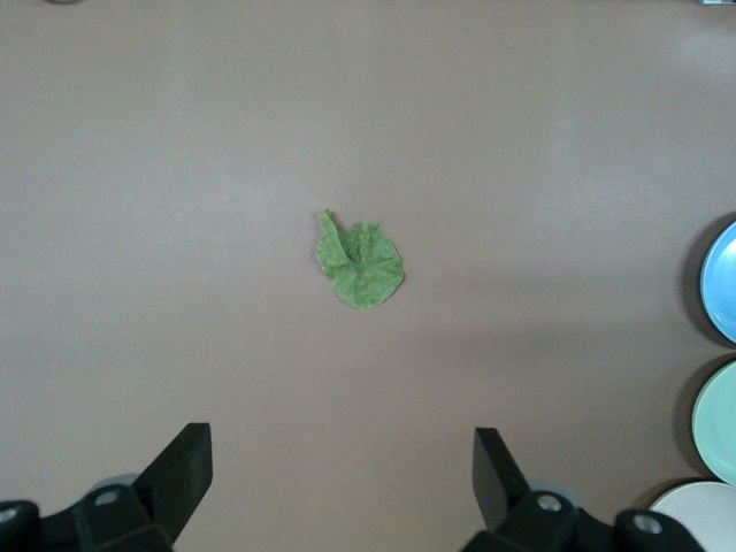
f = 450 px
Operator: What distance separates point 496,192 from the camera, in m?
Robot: About 0.608 metres.
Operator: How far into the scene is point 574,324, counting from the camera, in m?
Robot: Approximately 0.623 metres.
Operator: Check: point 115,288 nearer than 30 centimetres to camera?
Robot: No
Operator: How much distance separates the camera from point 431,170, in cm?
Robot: Roughly 60.7 centimetres.
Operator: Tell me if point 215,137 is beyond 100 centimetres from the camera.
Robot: No
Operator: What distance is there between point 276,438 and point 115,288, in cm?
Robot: Somewhere around 31.2 centimetres.
